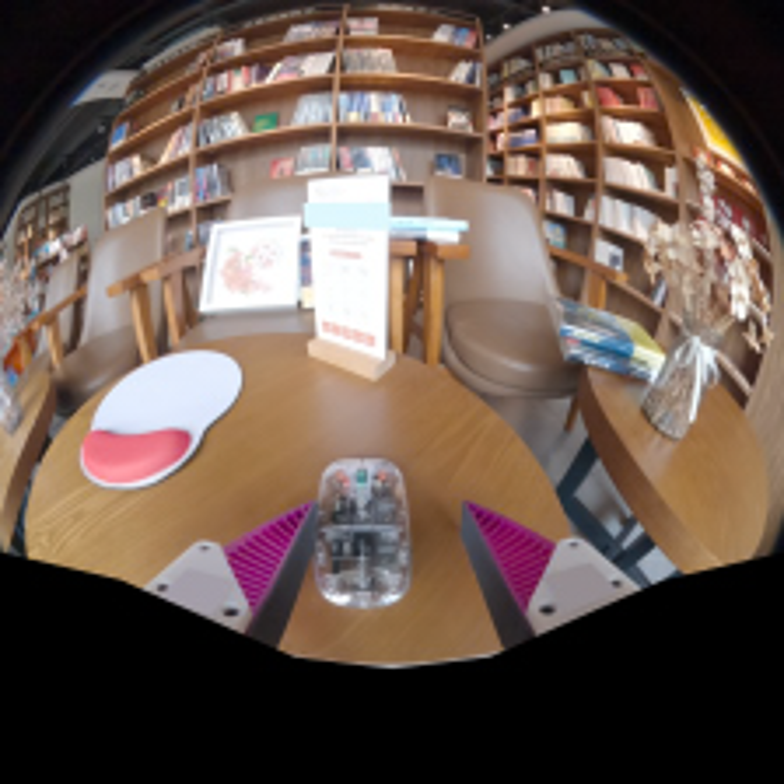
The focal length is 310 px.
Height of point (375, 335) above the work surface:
4.8 cm
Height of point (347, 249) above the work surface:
14.0 cm
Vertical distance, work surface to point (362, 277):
11.2 cm
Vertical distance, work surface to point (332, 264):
12.0 cm
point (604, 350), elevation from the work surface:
2.9 cm
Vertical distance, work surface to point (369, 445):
0.0 cm
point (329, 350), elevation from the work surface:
1.6 cm
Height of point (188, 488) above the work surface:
0.0 cm
